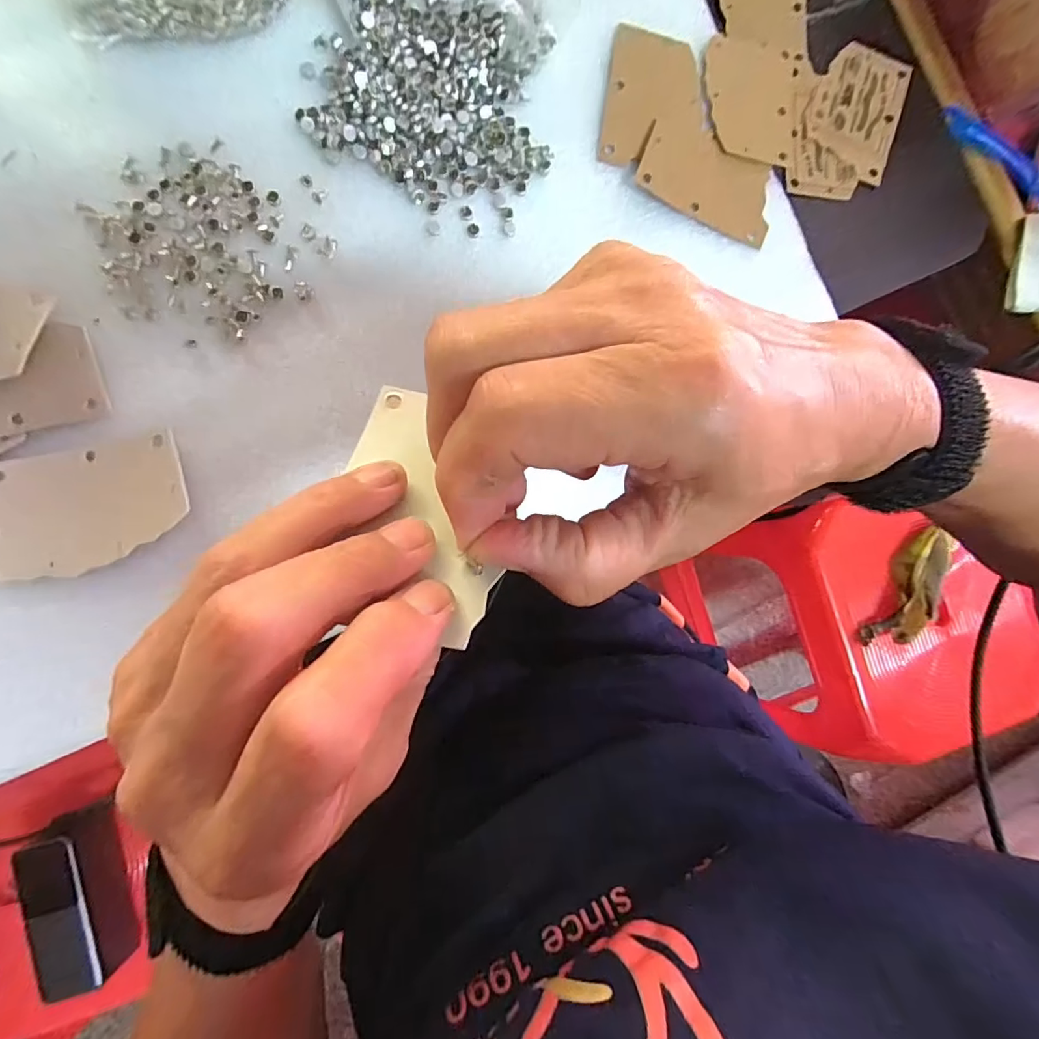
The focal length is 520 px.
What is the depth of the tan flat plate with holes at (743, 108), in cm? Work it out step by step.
Endpoints: (749, 40), (749, 160)
Real size ≈ 6.8 cm
Size in pixels = 160 - 40 = 120 px
Distance = focal length * real size / size in pixels = 520 * 6.8 / 120 = 29.5 cm
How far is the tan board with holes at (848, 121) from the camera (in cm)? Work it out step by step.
Endpoints: (865, 44), (824, 199)
Real size ≈ 9.5 cm
Size in pixels = sqrt((865 - 824)^2 + (199 - 44)^2) = 160 px
Distance = focal length * real size / size in pixels = 520 * 9.5 / 160 = 30.9 cm
